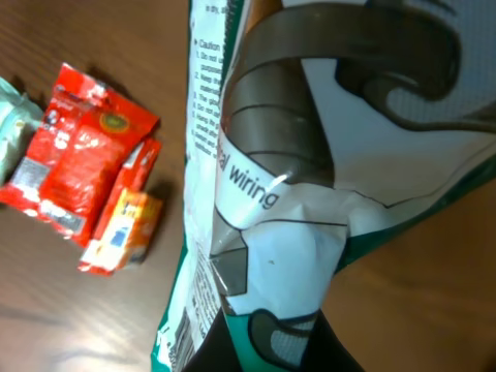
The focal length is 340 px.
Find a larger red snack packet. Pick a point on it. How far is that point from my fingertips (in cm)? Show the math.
Where the fingertips would meet: at (260, 307), depth ≈ 9.5 cm
Larger red snack packet: at (116, 123), depth ≈ 35.5 cm
Forward = object depth - fingertip depth = 35.5 - 9.5 = 26.0 cm
Right of the fingertips ≈ -15.4 cm
Down from the fingertips ≈ -10.0 cm
Total distance = √(forward² + right² + down²) = √(26.0² + (-15.4)² + (-10.0)²) = 31.8 cm
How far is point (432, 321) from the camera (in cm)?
35.8
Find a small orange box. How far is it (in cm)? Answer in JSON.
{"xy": [116, 252], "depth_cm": 30.8}
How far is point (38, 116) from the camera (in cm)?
36.1
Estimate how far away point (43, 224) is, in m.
0.36
